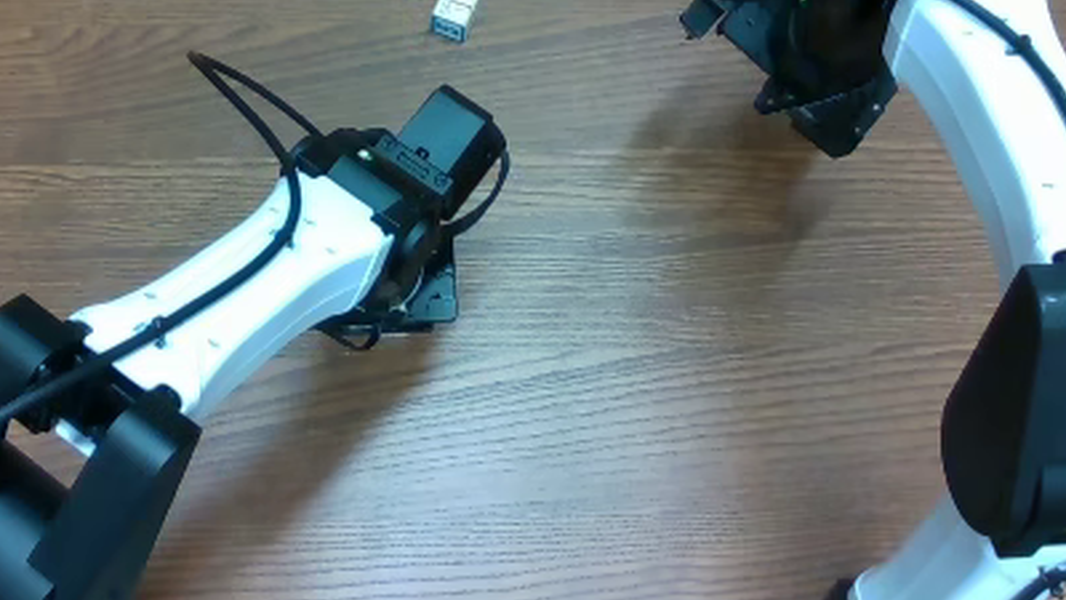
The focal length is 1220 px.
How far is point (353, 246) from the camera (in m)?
0.578
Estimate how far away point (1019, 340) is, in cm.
46.6
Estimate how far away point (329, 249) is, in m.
0.567
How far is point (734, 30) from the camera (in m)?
0.774
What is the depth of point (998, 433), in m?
0.486
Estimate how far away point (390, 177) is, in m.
0.627
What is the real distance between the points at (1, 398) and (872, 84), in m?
0.577
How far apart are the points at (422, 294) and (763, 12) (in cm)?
28.4
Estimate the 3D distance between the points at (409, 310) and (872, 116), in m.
0.330
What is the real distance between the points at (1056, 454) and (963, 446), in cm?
5.1
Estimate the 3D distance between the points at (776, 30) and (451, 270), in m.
0.255
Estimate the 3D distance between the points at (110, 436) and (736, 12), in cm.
50.5
